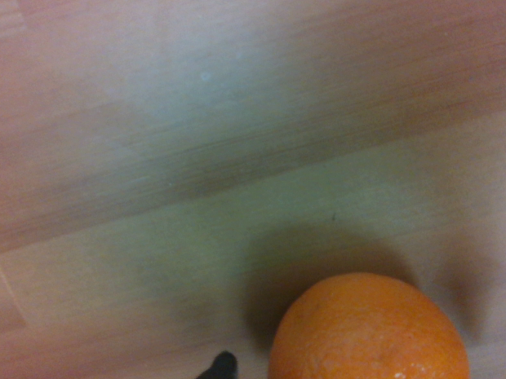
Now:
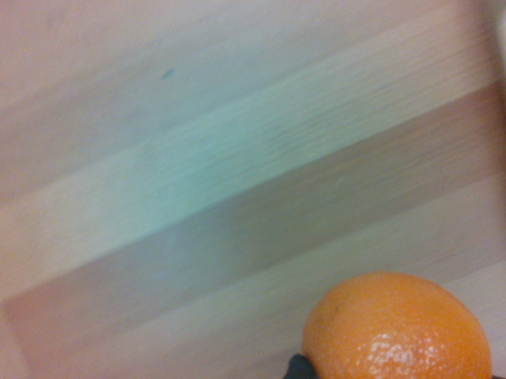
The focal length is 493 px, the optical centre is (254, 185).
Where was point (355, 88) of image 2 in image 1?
out of view
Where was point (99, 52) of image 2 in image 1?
out of view
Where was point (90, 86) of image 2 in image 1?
out of view
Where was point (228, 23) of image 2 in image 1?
out of view
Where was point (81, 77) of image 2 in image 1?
out of view
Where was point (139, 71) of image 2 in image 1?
out of view
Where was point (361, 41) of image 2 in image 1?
out of view
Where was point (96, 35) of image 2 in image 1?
out of view
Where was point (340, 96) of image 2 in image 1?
out of view
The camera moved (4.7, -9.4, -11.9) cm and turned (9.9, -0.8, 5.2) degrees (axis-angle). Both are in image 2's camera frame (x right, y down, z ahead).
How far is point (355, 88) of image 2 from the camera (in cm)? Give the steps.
Match in image 1: out of view, so can't triangulate
Depth ~ 20.1 cm
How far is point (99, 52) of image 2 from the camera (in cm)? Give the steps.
Match in image 1: out of view, so can't triangulate
Depth ~ 20.2 cm
